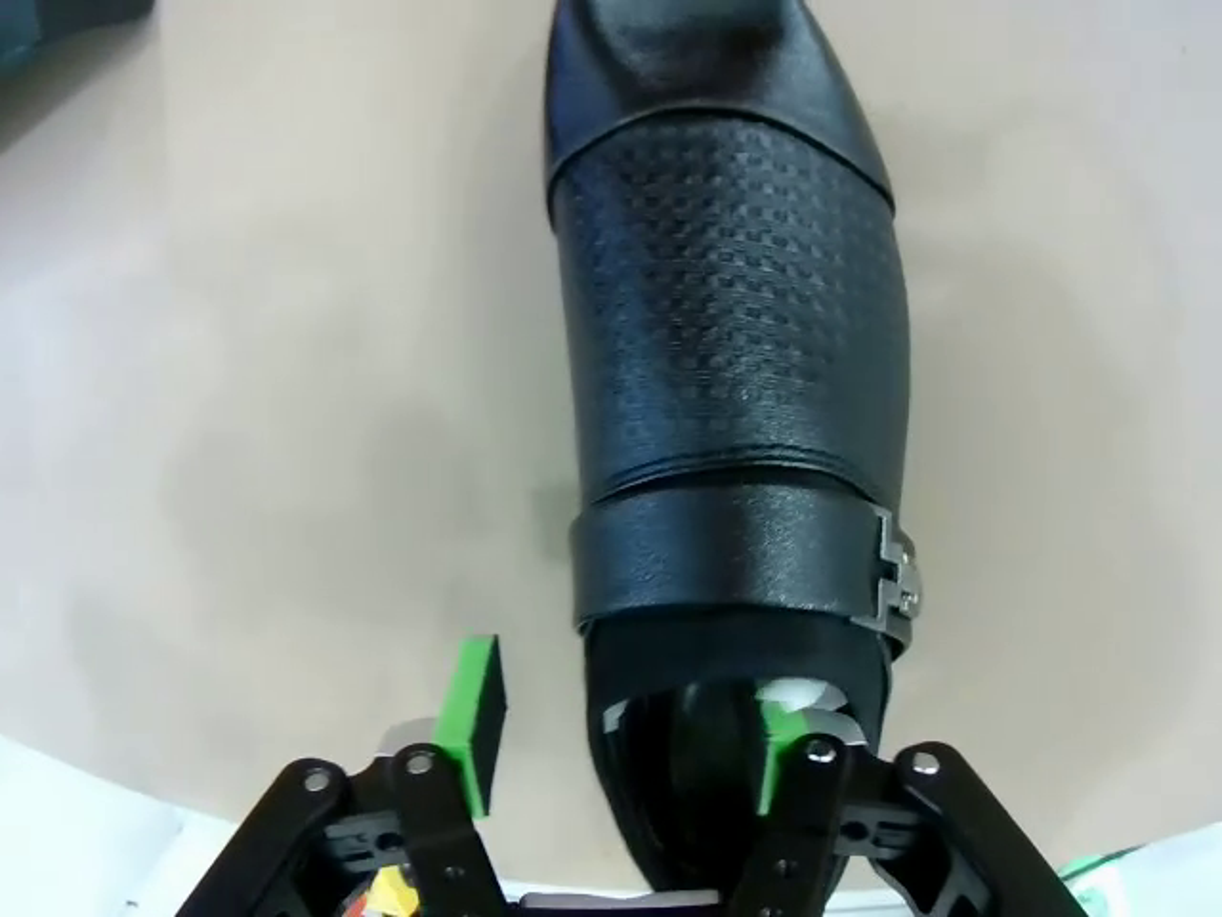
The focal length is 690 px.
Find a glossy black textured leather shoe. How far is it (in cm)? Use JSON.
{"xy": [718, 190], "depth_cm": 13.2}
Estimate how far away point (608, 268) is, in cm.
13.8
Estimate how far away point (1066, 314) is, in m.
0.170
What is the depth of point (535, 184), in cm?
18.7
